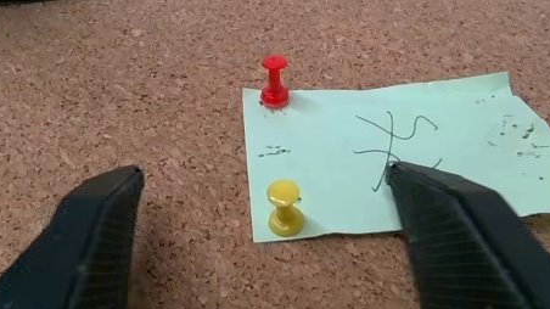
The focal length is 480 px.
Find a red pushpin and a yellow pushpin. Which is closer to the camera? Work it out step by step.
Red pushpin: at (274, 79), depth: about 13.1 cm
Yellow pushpin: at (286, 207), depth: about 10.3 cm
Compare the depths: 10.3 < 13.1
Closer: yellow pushpin
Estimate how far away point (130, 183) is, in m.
0.097
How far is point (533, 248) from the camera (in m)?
0.069
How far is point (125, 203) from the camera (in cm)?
9.0
